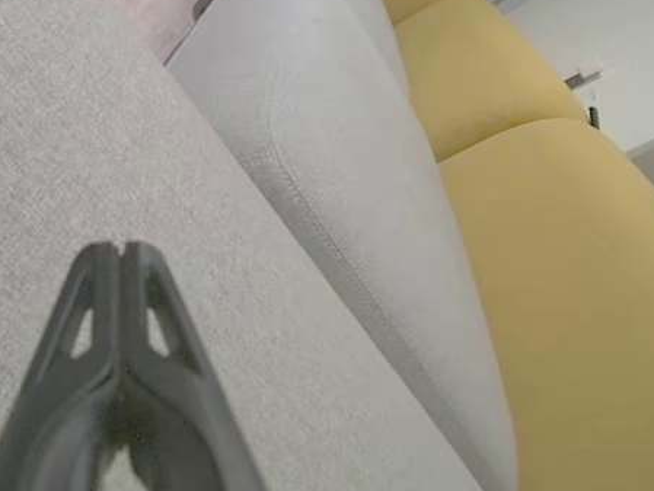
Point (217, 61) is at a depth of 0.907 m.
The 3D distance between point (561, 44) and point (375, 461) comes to 2.578 m.
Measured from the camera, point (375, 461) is 0.361 m away.
